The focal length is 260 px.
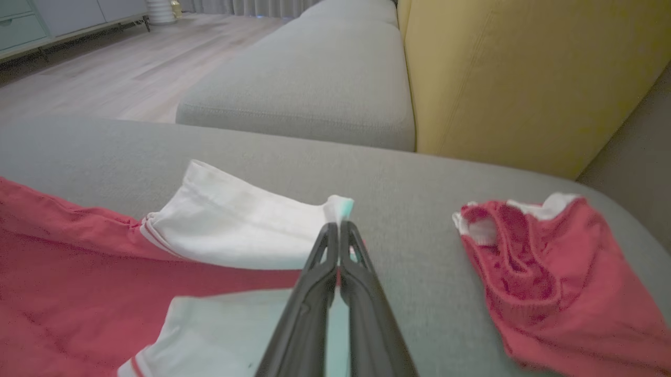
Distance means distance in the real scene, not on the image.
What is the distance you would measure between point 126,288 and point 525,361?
0.995ft

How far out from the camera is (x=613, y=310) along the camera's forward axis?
17.5cm

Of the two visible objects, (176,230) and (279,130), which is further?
(279,130)

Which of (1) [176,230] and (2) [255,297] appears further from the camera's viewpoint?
(2) [255,297]

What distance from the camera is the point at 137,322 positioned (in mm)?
189

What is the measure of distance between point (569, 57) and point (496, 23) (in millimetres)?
115

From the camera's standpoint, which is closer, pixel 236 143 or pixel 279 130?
pixel 236 143

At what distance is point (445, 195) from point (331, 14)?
4.562 ft

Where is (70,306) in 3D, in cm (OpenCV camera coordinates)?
(-20.9, 7.6, 19.3)

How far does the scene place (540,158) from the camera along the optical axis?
464mm

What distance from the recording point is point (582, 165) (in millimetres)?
463

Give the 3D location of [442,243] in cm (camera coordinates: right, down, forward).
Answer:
(10.7, 3.4, 25.8)

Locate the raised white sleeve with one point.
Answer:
(297, 227)

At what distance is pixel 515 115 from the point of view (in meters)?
0.420

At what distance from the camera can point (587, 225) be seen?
0.226 m

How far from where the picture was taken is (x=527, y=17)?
335 millimetres

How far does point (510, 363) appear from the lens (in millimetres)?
185

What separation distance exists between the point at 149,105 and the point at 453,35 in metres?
1.470
